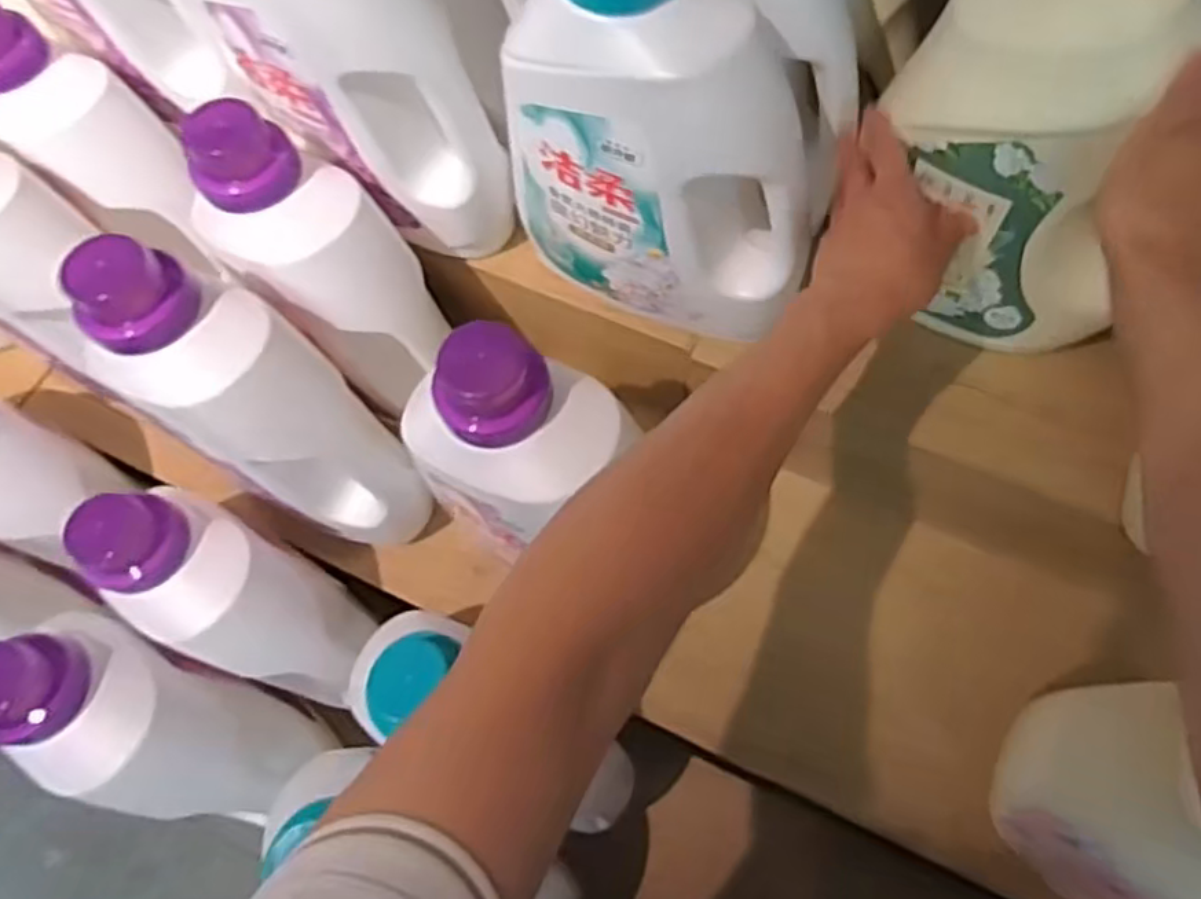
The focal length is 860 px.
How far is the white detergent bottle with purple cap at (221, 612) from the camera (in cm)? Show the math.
Edges: (66, 525), (365, 645)
Actual span ≈ 24.3 cm
Apparent span = √((365 - 66)² + (645 - 525)²) = 322 px
Depth = focal length × actual span / apparent span = 860 × 24.3 / 322 = 64.9 cm
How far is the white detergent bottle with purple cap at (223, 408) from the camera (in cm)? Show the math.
Edges: (62, 262), (432, 513)
Actual span ≈ 32.4 cm
Apparent span = √((432 - 62)² + (513 - 262)²) = 447 px
Depth = focal length × actual span / apparent span = 860 × 32.4 / 447 = 62.3 cm
